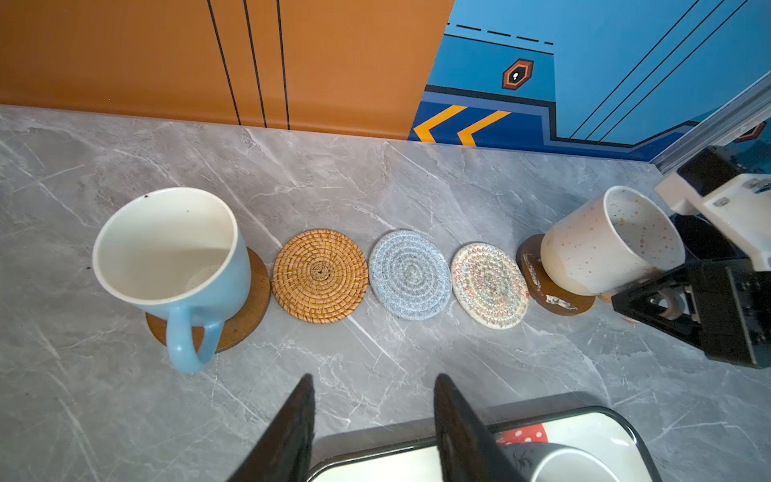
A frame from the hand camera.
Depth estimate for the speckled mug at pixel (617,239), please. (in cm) 25.8
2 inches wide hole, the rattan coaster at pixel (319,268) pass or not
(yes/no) no
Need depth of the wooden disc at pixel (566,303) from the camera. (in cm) 34.4
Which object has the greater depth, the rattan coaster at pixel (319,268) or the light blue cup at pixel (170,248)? rattan coaster
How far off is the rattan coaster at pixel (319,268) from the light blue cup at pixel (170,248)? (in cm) 13.8
